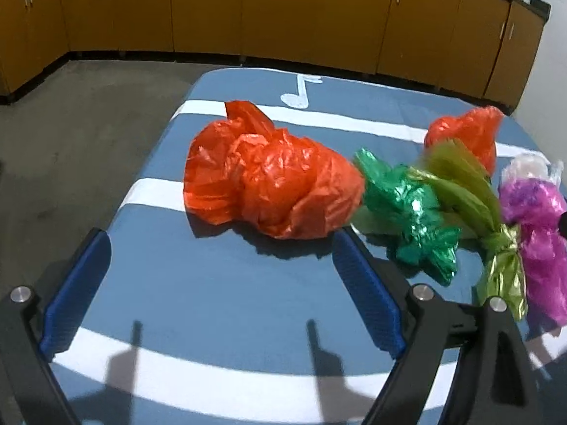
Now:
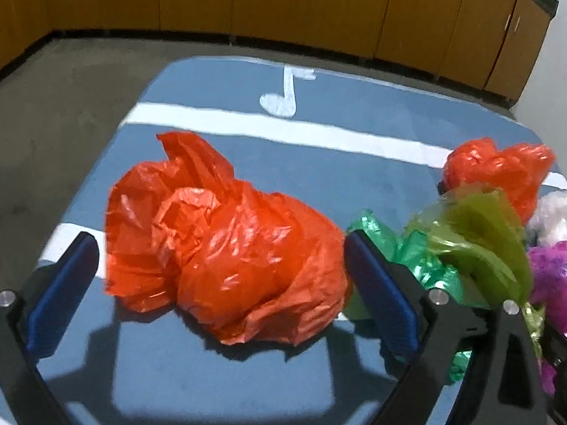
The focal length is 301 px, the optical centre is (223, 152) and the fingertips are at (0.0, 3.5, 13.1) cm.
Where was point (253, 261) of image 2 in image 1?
[293, 168]
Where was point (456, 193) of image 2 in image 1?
[430, 150]
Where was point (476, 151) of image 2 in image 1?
[445, 122]
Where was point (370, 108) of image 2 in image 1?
[367, 102]
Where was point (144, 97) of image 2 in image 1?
[189, 96]
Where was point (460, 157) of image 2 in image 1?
[434, 128]
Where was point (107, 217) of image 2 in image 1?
[187, 162]
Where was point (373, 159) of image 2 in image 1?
[369, 136]
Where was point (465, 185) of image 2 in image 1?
[437, 144]
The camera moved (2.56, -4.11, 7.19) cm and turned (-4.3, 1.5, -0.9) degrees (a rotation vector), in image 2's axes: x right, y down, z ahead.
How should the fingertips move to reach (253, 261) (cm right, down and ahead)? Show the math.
Match in image 1: (293, 168)
Lens distortion: small
Corrected for the turn = (293, 168) rotated by (4.3, -1.5, 0.9) degrees = (285, 146)
Parallax in y = 146 - 261 = -115 px
Pixels from centre = 146 - 152 = -6 px
Depth = (focal length × move down - pixels from centre × move ahead) / parallax = (301 × (-4.11) - (-6) × 7.19) / (-115) = (-1237.11 - (-43.14)) / (-115) = -1193.97 / (-115) = 10.4 cm
Right of the camera ≈ 1.1 cm
Down from the camera ≈ 4.0 cm
Offset = (right, down, depth) - fingertips = (1.1, 4.0, 10.4) - (0.0, 3.5, 13.1) = (1.1, 0.5, -2.7) cm
Would closing now pinch that exact spot? maybe
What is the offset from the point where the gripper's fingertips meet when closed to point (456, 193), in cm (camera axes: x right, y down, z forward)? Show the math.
Match in image 1: (430, 150)
Lens distortion: too large to triangulate
Estimated depth ≈ 14.4 cm
Right of the camera ≈ 14.4 cm
Down from the camera ≈ 2.5 cm
Offset = (right, down, depth) - fingertips = (14.4, 2.5, 14.4) - (0.0, 3.5, 13.1) = (14.4, -1.0, 1.3) cm
Would closing now pinch that exact spot? no
